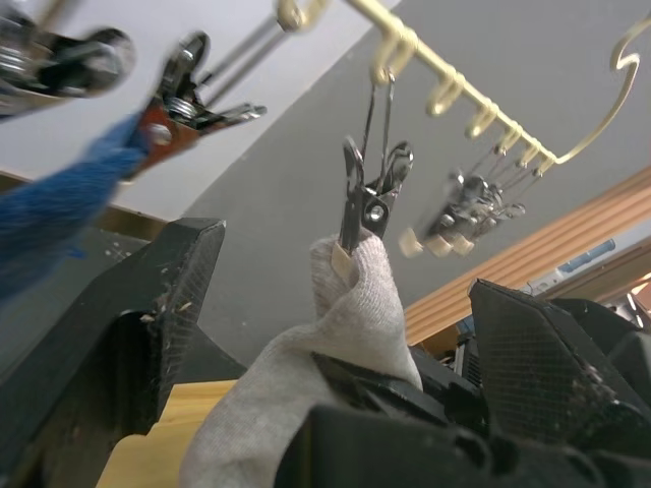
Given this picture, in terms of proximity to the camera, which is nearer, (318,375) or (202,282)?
(202,282)

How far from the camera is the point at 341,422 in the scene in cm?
5.3

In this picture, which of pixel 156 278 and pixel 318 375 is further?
pixel 318 375

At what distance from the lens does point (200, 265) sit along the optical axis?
0.082 meters

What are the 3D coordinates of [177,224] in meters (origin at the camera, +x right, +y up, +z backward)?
(-0.031, 0.004, -0.085)

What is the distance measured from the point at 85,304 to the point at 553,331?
8.3 centimetres

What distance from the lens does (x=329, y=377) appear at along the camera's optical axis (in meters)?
0.136

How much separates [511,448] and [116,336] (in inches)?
2.37

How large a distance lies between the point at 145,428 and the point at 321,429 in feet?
0.128

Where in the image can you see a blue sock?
(61, 219)

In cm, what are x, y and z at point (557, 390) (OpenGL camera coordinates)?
(4.3, -2.7, -7.1)

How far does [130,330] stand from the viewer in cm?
6.2

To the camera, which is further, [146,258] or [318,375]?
[318,375]

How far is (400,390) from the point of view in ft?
0.422

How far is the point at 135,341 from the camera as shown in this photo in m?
0.063

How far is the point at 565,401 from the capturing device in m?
0.070

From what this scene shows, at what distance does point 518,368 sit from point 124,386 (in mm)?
76

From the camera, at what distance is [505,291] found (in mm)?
96
